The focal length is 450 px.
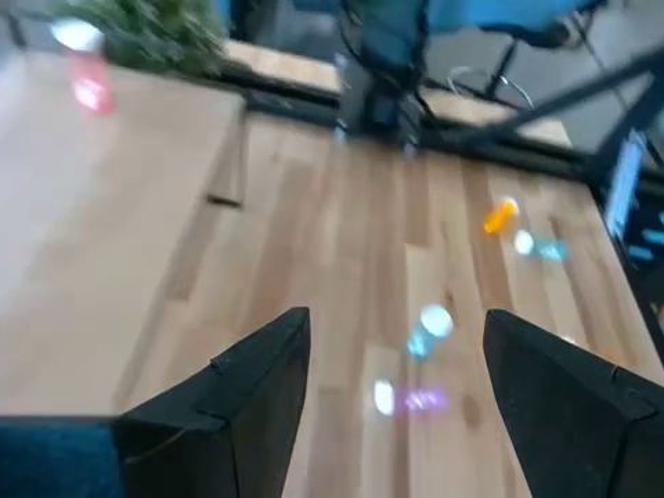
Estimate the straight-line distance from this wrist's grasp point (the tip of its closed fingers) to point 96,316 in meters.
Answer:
0.221

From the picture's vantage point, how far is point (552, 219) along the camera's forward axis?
2.065ft

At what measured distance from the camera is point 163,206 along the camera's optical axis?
12.85 inches

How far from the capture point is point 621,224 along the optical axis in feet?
2.087

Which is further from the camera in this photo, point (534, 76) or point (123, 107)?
point (534, 76)

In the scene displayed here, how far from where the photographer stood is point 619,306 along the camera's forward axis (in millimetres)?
544

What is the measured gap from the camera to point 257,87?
2.224ft

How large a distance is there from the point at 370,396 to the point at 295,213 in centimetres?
23.7

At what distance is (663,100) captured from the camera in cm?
57.4

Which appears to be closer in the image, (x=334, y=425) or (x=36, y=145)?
(x=36, y=145)

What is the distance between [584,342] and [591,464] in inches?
19.98

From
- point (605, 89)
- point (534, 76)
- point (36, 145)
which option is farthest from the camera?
point (534, 76)

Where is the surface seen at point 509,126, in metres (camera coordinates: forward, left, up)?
(0.642, -0.262, 0.180)

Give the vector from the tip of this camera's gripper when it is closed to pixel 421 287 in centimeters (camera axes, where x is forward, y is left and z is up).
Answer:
(40.1, -8.5, -2.4)

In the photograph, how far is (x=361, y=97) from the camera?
65.9cm

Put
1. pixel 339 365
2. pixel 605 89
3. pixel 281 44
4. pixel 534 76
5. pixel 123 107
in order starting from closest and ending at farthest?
pixel 123 107
pixel 339 365
pixel 605 89
pixel 281 44
pixel 534 76

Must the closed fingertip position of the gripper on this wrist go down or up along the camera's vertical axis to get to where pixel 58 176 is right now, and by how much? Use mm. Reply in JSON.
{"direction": "up", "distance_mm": 71}

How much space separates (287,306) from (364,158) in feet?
0.900

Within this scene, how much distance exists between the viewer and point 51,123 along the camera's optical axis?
14.11 inches

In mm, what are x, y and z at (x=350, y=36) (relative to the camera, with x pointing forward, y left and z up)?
(618, -27, 293)

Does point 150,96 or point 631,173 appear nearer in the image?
point 150,96

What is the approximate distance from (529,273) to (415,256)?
0.500ft

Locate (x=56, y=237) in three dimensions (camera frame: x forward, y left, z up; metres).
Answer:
(0.295, 0.174, 0.007)

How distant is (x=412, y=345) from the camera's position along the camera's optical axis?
1.479 ft

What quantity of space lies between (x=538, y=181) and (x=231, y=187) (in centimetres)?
46.7

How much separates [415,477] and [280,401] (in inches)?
13.94

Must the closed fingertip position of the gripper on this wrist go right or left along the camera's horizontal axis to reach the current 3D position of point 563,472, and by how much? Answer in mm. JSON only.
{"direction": "right", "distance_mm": 21}
